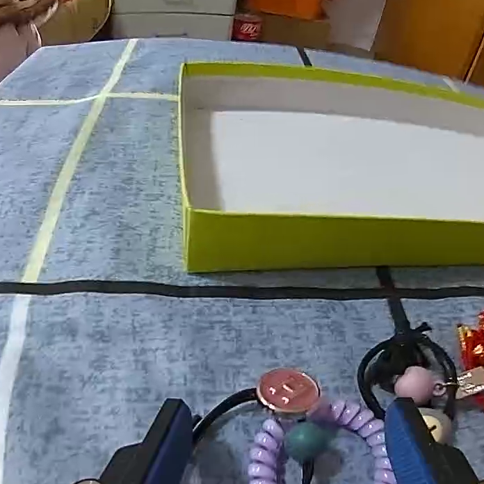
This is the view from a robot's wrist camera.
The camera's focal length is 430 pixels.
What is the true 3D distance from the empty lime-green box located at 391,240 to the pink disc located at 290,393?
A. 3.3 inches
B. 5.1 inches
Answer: A.
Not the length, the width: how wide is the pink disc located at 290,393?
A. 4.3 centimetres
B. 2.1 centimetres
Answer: B.
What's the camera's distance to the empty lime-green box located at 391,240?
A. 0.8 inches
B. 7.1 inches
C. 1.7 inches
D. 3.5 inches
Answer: B.
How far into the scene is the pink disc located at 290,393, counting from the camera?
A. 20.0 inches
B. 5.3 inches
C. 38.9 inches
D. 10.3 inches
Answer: B.
